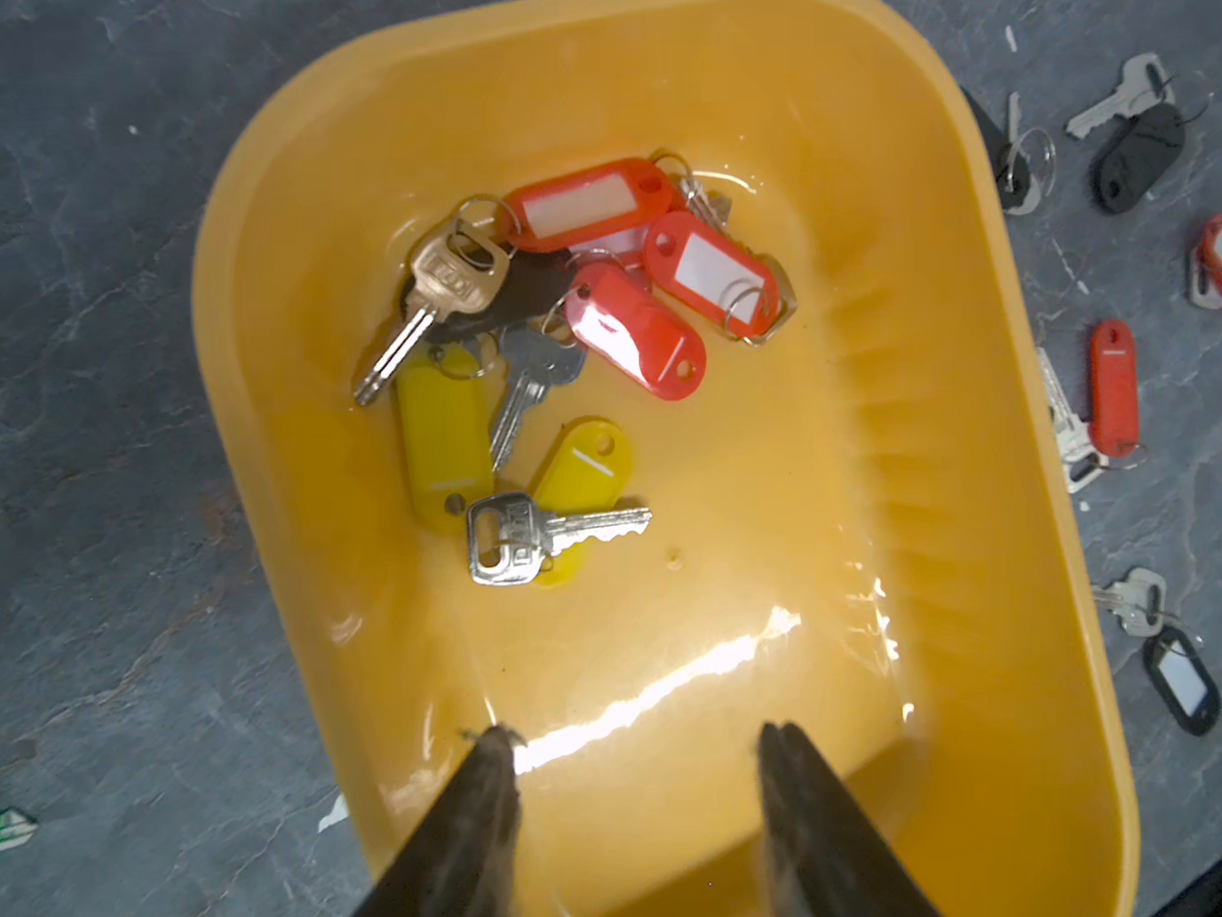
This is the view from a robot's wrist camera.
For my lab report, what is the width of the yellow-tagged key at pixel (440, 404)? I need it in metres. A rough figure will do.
0.02
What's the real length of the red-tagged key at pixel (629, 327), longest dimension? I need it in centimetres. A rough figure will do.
5
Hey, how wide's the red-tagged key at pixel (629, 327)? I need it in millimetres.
22
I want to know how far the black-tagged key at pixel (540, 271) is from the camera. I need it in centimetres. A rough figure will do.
17
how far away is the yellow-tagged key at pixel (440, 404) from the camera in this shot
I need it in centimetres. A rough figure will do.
16
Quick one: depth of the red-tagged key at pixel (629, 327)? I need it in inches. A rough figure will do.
7
